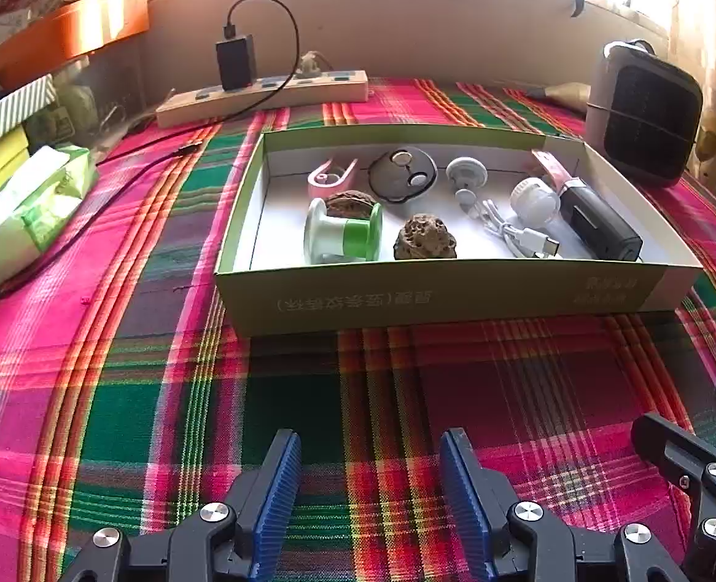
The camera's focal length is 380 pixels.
Judging from the image, how far is the spot at (336,34) from the power strip at pixel (319,90) in cm? Round it.
19 centimeters

Do you think the green spool at pixel (346,232) or the pink clip at pixel (331,175) is closer to the camera?
the green spool

How far are the black round disc at pixel (402,175) and the shallow green-and-white box at pixel (449,297) from each other in cm? Round it.
10 centimeters

Tell me the distance from the viewpoint to the black round disc at pixel (402,175). I need it in cm. Round it.
22 centimeters

Tell me the distance from the viewpoint to the power strip at pixel (319,90). I need it in cm. Round it.
39 centimeters

Which has the lower depth value, the shallow green-and-white box at pixel (449,297) or the white ball at pixel (535,204)?
the shallow green-and-white box

How far does the white ball at pixel (535,204) sit from the green spool at pixel (346,232) in cm? Round it.
11 centimeters

